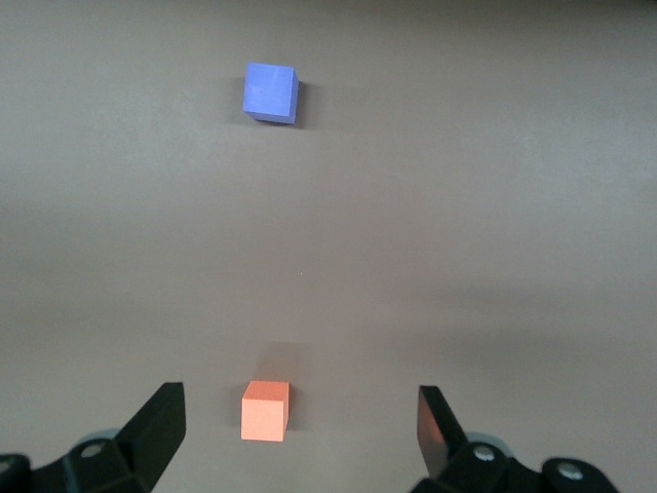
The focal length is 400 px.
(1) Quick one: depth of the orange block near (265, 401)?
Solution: 22.4 inches
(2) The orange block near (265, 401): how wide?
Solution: 2.6 inches
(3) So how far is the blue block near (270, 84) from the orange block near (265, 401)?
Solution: 17.0 inches
